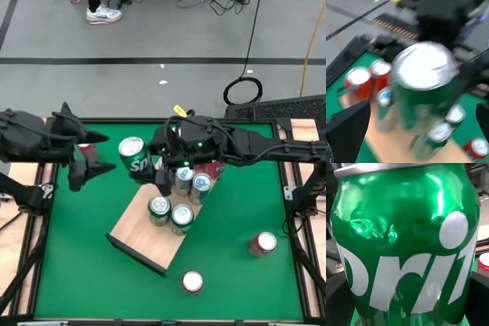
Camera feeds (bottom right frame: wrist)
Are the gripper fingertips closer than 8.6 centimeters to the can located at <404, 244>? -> Yes
